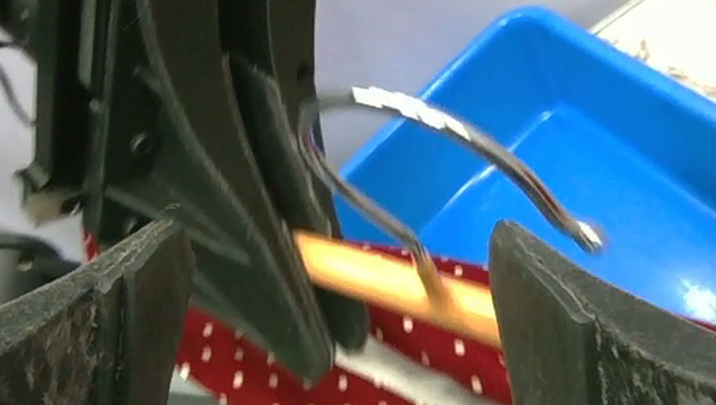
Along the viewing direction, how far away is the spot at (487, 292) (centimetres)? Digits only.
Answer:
16
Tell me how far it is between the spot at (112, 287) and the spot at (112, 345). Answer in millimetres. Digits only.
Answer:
9
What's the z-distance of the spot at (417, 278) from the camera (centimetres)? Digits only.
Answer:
17
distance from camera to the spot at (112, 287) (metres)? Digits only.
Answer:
0.11
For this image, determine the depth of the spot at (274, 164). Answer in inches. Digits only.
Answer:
8
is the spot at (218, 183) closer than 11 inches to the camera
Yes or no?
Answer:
yes
